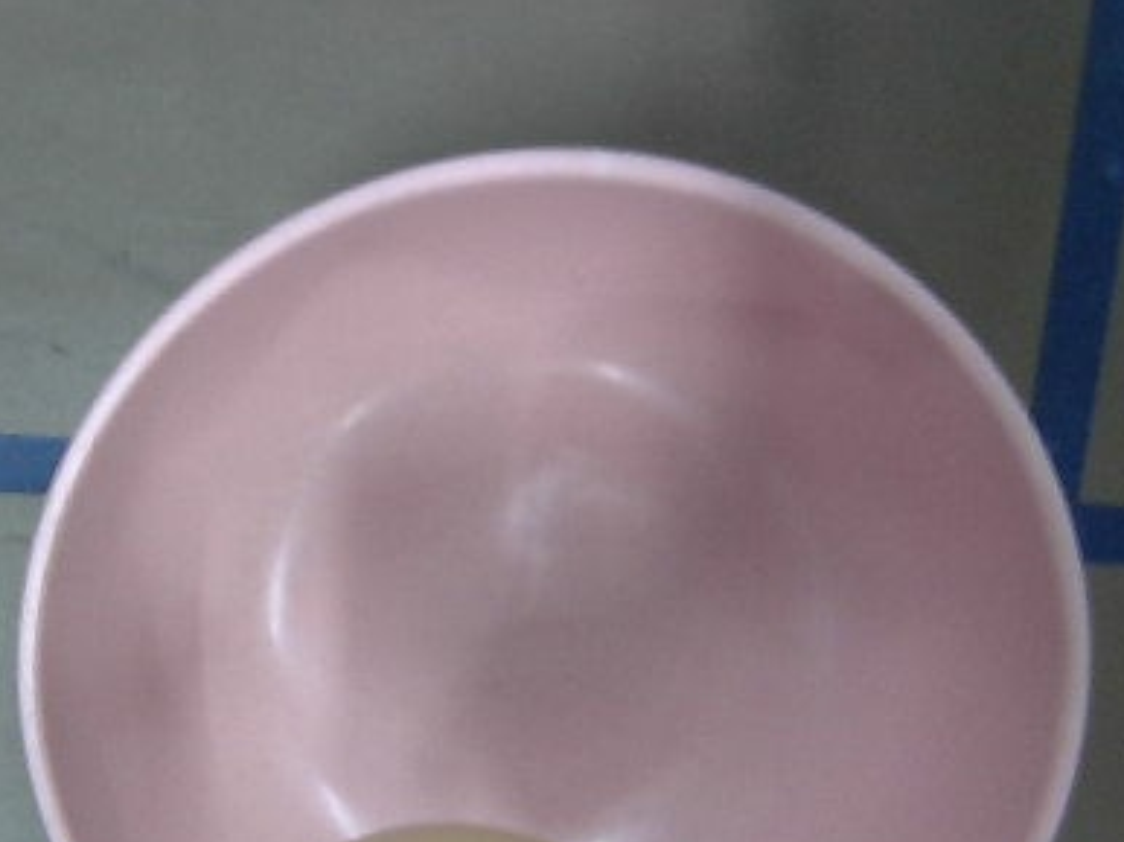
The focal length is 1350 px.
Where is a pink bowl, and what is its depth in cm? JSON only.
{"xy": [560, 496], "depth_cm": 21.5}
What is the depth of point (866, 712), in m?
0.20
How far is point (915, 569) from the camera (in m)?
0.19
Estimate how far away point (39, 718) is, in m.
0.17
